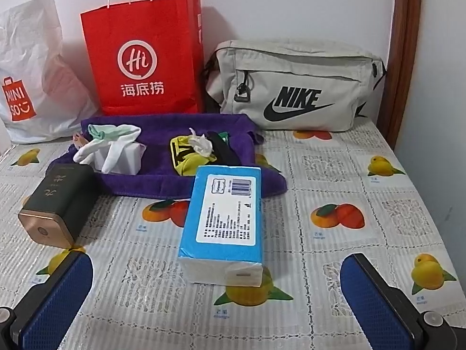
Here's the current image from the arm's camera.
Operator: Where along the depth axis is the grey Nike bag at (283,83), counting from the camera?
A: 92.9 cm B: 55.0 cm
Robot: B
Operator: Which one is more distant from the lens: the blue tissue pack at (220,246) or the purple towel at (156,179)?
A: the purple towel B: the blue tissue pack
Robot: A
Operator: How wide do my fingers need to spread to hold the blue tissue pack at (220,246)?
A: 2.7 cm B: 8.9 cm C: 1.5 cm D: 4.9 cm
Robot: B
